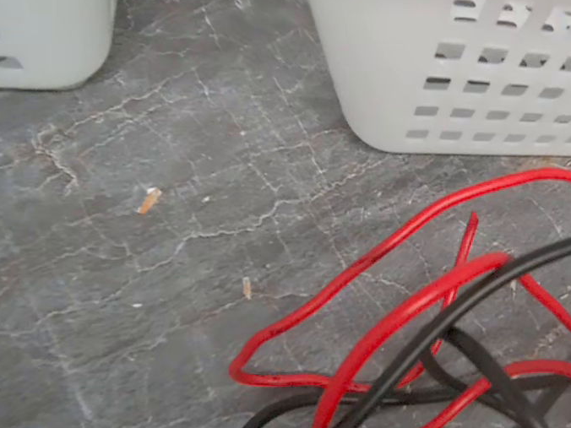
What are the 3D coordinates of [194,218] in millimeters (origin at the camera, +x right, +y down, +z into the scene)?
(-24, 2, 179)

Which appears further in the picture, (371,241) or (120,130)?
(120,130)

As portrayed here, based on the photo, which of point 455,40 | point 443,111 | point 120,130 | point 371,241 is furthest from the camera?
point 120,130

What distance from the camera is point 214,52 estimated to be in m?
0.21

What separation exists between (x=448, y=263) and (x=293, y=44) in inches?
3.79

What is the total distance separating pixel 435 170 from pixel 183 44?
0.10m

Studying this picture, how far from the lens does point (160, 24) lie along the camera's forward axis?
0.22m

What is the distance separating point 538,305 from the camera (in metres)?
0.16

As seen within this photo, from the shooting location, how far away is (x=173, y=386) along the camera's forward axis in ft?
0.51

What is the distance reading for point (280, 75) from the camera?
8.19 inches

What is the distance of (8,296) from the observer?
6.64 inches

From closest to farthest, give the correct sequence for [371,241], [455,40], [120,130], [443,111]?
1. [455,40]
2. [443,111]
3. [371,241]
4. [120,130]

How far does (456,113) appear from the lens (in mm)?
155

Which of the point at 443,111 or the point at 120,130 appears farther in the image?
the point at 120,130

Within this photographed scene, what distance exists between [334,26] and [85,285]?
0.302ft

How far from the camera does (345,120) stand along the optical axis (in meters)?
0.20

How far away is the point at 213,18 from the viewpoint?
0.22 m

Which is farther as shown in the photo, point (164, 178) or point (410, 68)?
point (164, 178)

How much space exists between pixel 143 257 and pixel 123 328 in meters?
0.02

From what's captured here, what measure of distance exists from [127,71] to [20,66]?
0.03 meters

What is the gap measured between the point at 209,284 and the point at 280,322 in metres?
0.02

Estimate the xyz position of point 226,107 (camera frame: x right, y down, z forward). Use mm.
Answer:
(-16, -32, 201)

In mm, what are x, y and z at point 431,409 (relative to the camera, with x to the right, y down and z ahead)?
(40, 50, 146)
